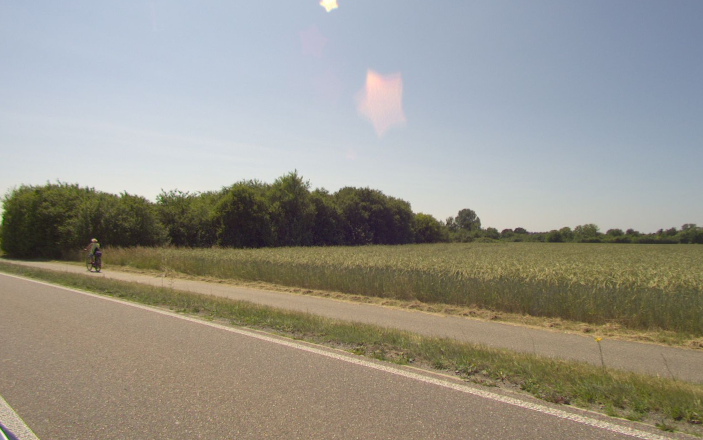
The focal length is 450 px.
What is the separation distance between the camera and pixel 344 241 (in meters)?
48.3

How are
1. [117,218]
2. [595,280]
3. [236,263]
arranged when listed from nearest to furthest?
[595,280] → [236,263] → [117,218]

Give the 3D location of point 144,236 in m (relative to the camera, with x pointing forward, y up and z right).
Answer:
(35.72, -1.21, -15.92)

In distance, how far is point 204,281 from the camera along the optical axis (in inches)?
766

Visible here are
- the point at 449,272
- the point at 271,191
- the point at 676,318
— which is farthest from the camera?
the point at 271,191

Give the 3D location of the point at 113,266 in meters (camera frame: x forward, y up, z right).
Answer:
(27.81, -2.69, -14.20)

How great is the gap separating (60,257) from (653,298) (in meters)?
36.9

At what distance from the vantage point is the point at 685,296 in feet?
30.3

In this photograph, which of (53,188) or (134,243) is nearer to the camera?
(134,243)

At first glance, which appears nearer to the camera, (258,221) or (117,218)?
(117,218)

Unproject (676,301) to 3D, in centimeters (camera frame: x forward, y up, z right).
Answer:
(932, -167, 687)

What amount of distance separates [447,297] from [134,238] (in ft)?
96.0

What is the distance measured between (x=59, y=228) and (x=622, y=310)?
36458mm

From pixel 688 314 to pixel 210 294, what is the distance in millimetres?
13055

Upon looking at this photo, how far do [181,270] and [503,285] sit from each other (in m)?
17.0

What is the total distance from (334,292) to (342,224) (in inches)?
1327

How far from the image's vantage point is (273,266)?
1871 cm

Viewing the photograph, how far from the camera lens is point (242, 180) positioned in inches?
2097

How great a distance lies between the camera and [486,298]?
1194cm

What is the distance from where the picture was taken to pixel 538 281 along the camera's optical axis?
438 inches

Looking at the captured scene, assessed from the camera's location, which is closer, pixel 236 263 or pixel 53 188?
pixel 236 263

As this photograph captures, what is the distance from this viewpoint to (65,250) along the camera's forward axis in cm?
3300

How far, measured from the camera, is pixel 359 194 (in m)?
53.3
